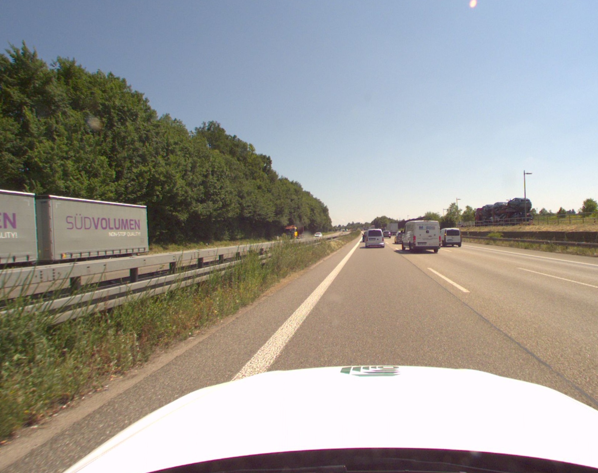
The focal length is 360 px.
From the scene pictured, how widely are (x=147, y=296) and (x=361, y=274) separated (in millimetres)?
8211

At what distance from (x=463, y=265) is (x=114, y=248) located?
20.7m

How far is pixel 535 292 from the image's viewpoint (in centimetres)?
801

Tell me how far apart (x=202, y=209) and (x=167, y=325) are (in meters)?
50.0

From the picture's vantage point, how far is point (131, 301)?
6.20 meters

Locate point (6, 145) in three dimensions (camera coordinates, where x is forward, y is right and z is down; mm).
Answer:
(31898, -21697, -6859)

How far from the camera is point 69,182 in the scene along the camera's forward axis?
35.1 meters

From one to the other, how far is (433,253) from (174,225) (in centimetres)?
3840

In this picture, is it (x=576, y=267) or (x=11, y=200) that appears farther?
(x=11, y=200)

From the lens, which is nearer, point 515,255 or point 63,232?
point 515,255

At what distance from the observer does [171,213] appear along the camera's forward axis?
49.2 metres

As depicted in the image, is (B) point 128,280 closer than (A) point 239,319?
No

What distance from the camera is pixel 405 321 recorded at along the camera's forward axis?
5.98 metres

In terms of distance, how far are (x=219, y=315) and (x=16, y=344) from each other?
339 centimetres

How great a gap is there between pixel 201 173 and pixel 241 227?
23.9 m

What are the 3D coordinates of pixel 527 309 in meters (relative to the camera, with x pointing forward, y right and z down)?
(6.41, 4.52, 1.43)

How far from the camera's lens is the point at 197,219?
5796cm

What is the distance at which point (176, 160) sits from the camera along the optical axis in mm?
50593

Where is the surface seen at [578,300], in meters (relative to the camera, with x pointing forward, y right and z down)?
(6.86, 6.07, 1.39)

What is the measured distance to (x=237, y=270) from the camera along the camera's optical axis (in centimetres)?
1052

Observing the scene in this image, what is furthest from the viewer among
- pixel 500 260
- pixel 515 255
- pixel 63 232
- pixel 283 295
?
pixel 63 232

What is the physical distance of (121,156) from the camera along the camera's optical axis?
4065 cm

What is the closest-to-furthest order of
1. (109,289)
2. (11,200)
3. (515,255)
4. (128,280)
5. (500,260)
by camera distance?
(109,289), (128,280), (500,260), (11,200), (515,255)
